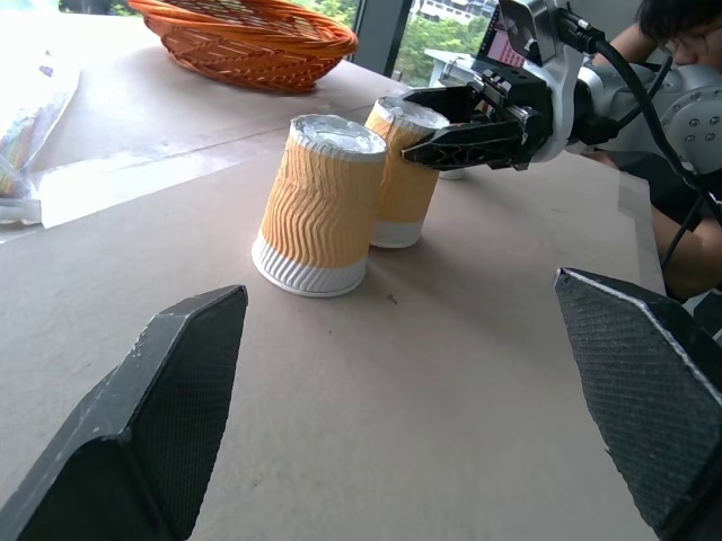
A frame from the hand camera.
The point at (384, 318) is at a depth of 0.253 m.
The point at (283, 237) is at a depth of 0.235 m.
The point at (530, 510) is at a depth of 0.176 m.
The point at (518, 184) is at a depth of 0.499 m.
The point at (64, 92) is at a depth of 0.363 m.
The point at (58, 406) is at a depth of 0.157 m.
